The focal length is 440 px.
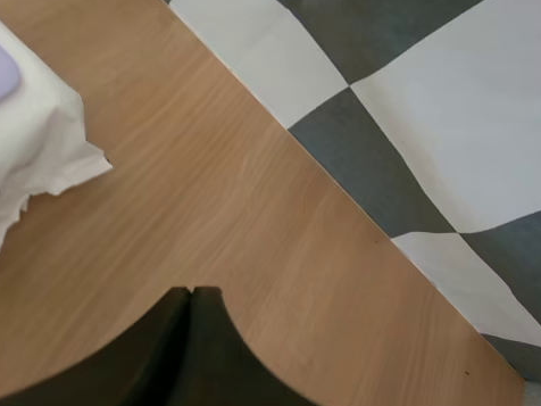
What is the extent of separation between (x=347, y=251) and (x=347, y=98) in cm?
14.4

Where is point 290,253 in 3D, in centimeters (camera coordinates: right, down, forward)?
(1.7, 4.2, 38.0)

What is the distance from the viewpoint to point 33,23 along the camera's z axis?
299mm

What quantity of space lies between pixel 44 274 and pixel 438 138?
286 millimetres

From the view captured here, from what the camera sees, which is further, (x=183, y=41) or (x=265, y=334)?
(x=183, y=41)

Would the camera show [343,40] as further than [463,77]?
Yes

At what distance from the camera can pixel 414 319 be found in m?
0.45

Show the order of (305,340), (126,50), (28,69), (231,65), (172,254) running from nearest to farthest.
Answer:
(28,69), (172,254), (126,50), (305,340), (231,65)

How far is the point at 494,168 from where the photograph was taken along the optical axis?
1.072 ft

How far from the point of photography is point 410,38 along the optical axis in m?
0.28

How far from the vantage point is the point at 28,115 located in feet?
0.70

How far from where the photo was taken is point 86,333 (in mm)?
267

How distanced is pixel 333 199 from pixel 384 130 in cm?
9.5

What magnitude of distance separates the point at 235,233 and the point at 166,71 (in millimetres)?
146

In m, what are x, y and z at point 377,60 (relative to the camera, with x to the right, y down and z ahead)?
(0.077, -0.102, 0.314)

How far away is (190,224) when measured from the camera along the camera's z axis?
0.33m

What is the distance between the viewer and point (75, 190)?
0.29m

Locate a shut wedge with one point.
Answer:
(193, 296)
